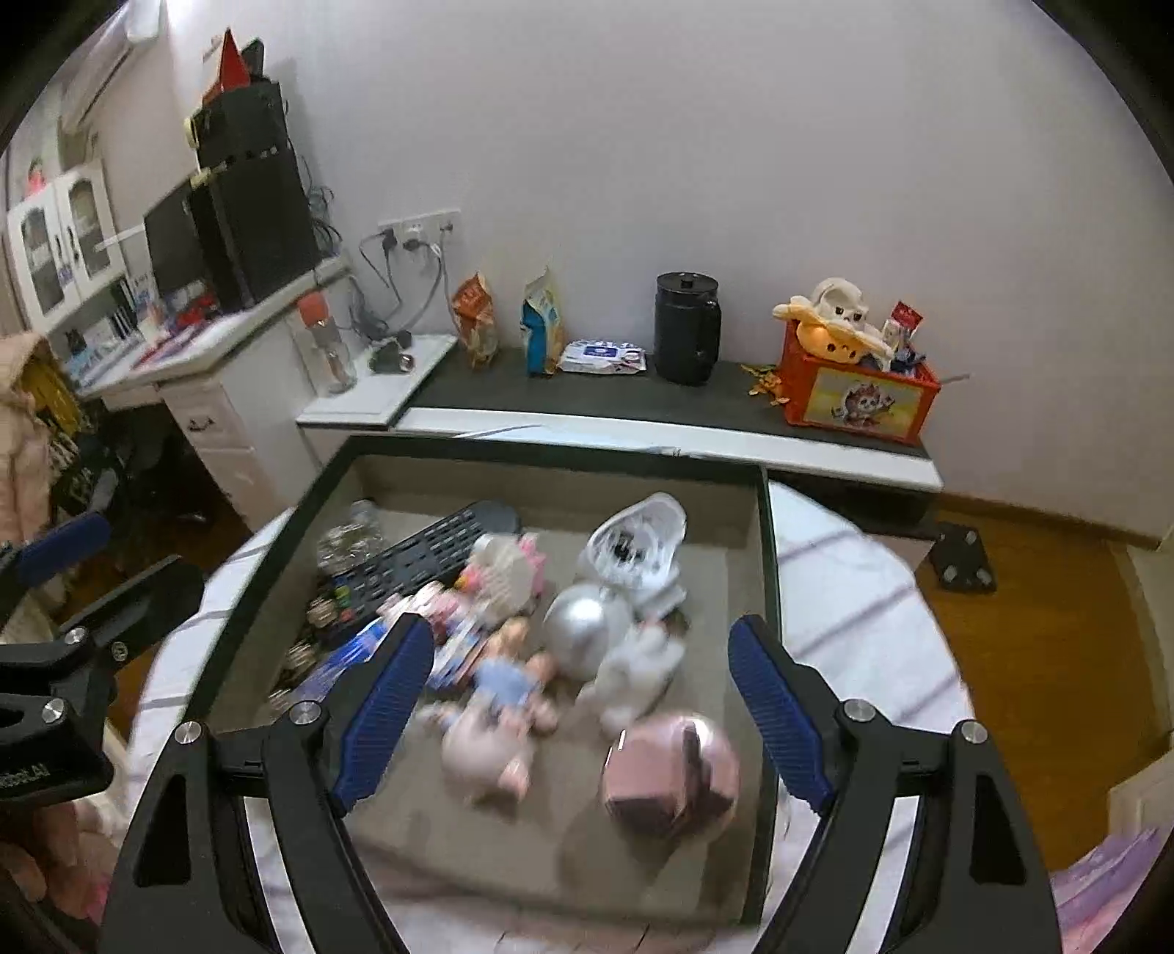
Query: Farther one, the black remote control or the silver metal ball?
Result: The black remote control
